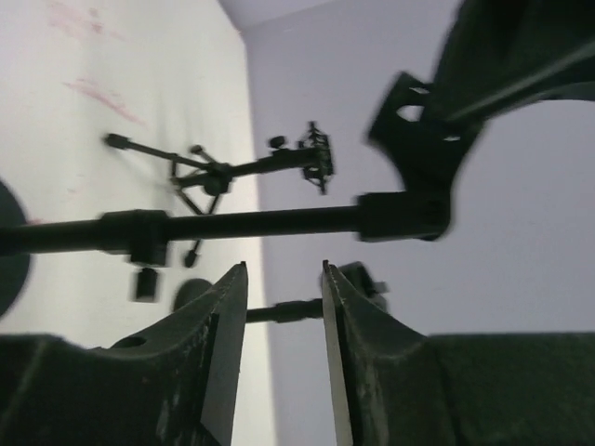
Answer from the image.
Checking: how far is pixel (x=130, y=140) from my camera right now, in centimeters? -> 36.9 centimeters
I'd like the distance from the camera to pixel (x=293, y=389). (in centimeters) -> 67.5 centimeters
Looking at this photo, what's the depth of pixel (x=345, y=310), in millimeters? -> 94 millimeters
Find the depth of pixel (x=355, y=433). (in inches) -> 2.9 inches
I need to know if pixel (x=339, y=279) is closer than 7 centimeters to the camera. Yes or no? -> No
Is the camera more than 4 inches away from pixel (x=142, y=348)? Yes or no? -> No
